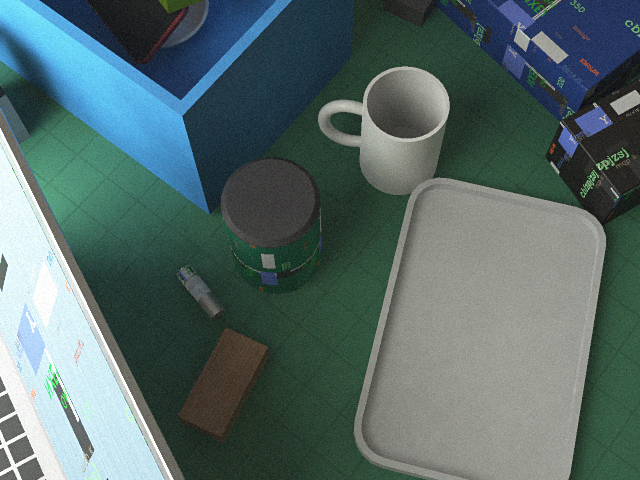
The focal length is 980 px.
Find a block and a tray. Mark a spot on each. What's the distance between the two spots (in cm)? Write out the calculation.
Block: pixel (224, 385), depth: about 75.3 cm
Tray: pixel (482, 337), depth: about 78.8 cm
Offset across the image: about 20.8 cm
Depth offset = 78.8 - 75.3 = 3.5 cm
Total distance = sqrt(offset across the image^2 + depth offset^2) = sqrt(20.8^2 + 3.5^2) = 21.1 cm
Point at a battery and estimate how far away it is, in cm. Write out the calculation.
Position in the image: (201, 292)
Edge pixels: (181, 268), (220, 316)
Size in pixels = sqrt((220 - 181)^2 + (316 - 268)^2) = 62 px
Actual size: about 5.3 cm
Depth = focal length * actual size / size in pixels = 980 * 5.3 / 62 = 83.8 cm
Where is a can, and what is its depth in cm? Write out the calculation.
Position in the image: (273, 224)
Edge pixels: (225, 226), (320, 224)
Size in pixels = sqrt((320 - 225)^2 + (226 - 224)^2) = 95 px
Actual size: about 7.0 cm
Depth = focal length * actual size / size in pixels = 980 * 7.0 / 95 = 72.2 cm
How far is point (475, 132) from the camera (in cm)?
86.3
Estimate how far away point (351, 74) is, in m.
0.89
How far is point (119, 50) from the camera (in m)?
0.90
